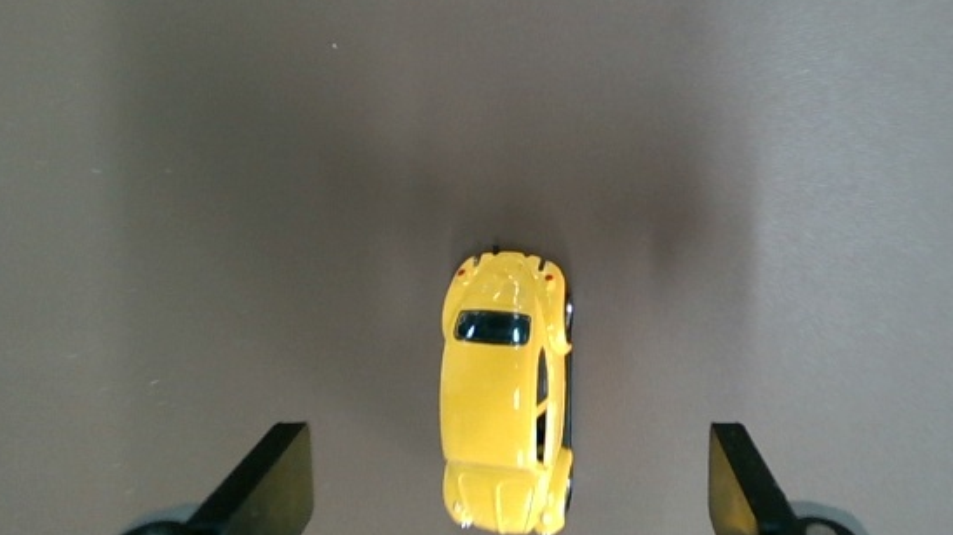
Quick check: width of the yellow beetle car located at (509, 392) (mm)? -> 45 millimeters
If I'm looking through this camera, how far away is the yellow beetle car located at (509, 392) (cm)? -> 20.8 centimeters
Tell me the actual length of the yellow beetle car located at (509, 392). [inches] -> 3.6 inches
